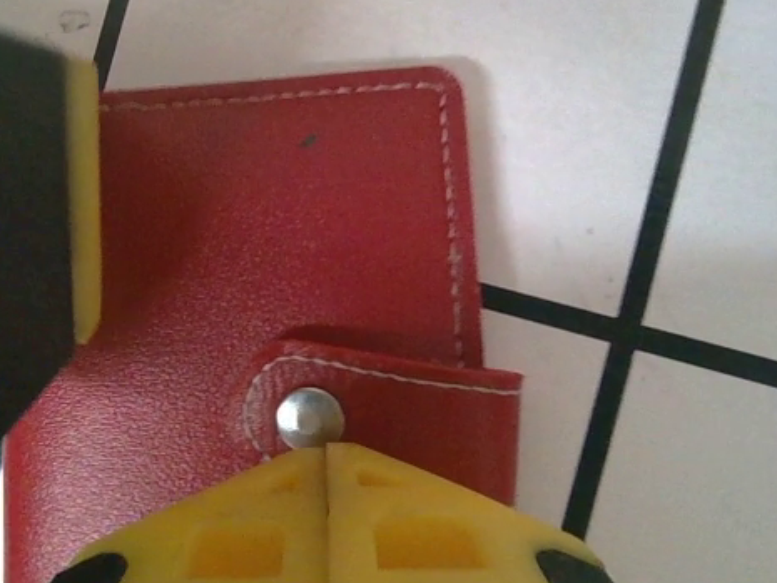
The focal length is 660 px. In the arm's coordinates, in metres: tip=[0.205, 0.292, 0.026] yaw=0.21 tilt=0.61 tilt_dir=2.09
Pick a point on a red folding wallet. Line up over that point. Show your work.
Red folding wallet: at (288, 217)
Spot straight below the gripper: (346, 458)
Offset right in the picture: about -0.007 m
Offset up in the picture: about 0.038 m
Picture right, in the arm's axes = (cos(yaw), sin(yaw)) = (cos(0.21), sin(0.21)) = (0.978, 0.208)
Picture up, in the arm's axes = (-sin(yaw), cos(yaw)) = (-0.208, 0.978)
Move = offset right * picture right + offset up * picture up = -0.007 * (0.978, 0.208) + 0.038 * (-0.208, 0.978) = (-0.015, 0.036) m
New position = tip + move = (0.205, 0.292) + (-0.015, 0.036) = (0.190, 0.328) m
Distance to move = sqrt((-0.015)^2 + 0.036^2) = 0.039 m
Already lined up (within 0.02 m)? 0.039 >= 0.02, so no
